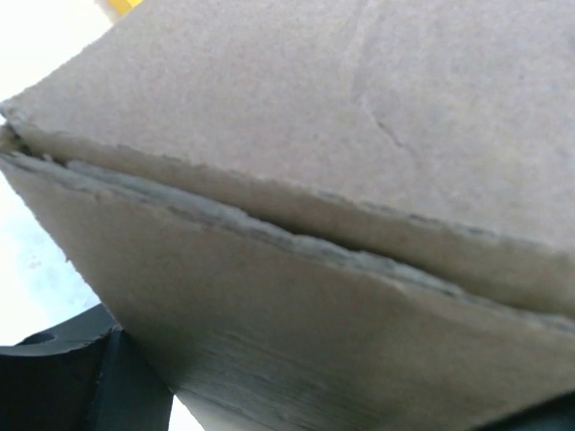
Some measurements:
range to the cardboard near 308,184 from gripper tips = 4.3 in
